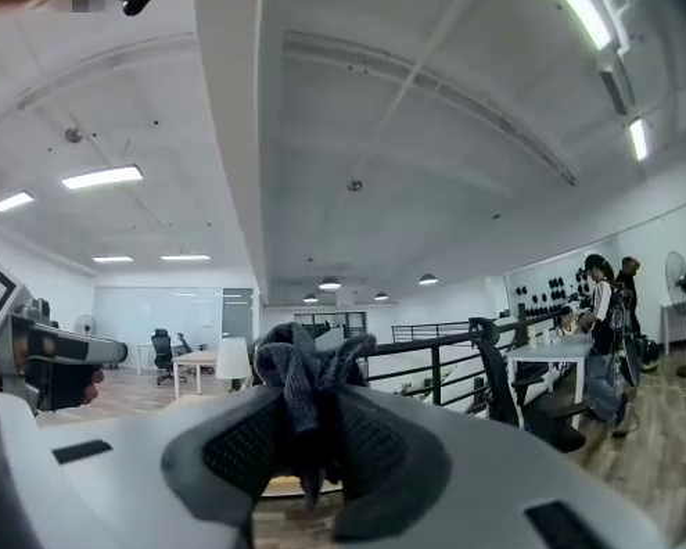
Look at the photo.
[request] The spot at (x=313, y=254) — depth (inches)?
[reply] Approx. 228.2 inches
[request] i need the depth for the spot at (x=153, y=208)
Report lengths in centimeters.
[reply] Approx. 313.0 centimeters
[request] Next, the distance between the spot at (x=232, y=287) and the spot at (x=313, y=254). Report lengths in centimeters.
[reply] Approx. 245.9 centimeters
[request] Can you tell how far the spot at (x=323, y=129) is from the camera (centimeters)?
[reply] Approx. 231.6 centimeters
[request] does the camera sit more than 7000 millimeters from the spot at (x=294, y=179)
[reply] No
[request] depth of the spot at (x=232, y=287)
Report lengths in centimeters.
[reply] Approx. 521.1 centimeters
